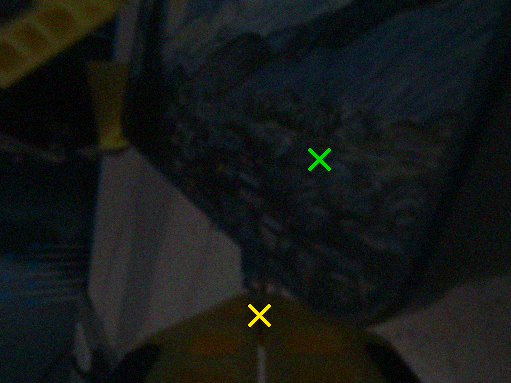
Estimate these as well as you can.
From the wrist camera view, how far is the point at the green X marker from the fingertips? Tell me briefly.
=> That's about 2.3in.
